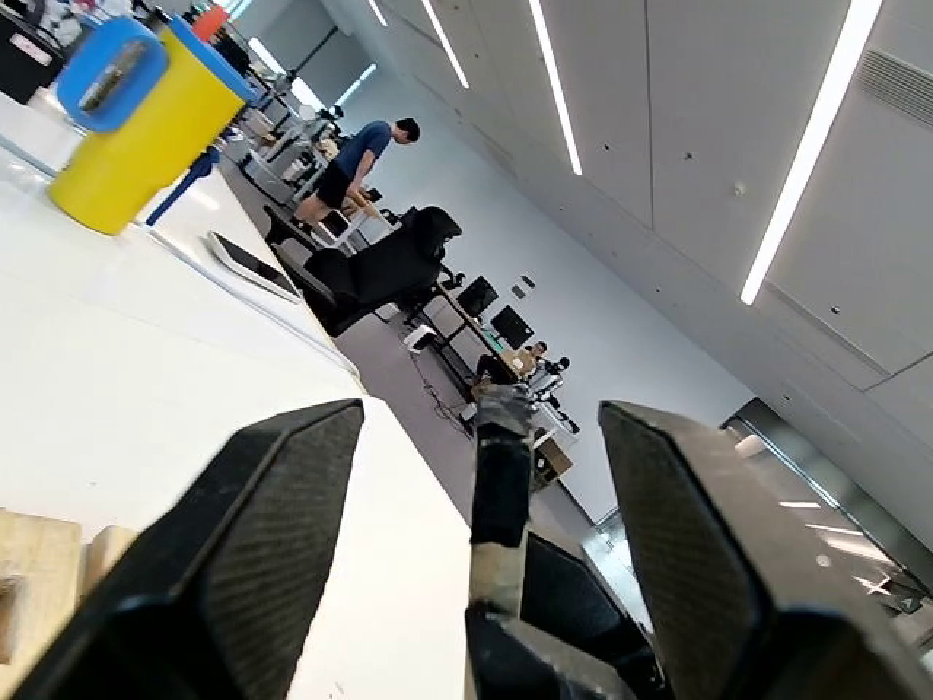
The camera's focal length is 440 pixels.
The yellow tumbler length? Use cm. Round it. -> 21 cm
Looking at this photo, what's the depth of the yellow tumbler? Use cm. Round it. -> 41 cm
